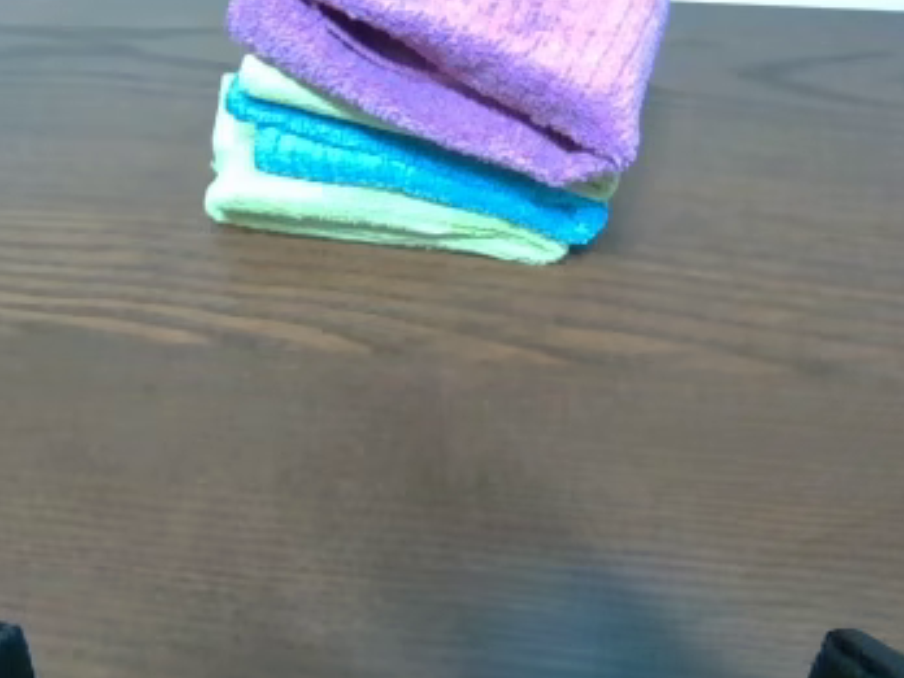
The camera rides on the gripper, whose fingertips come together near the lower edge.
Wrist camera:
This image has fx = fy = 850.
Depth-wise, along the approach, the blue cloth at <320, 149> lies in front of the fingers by twenty-seven centimetres.
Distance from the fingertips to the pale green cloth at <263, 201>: twenty-eight centimetres.
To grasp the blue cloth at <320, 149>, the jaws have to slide left.
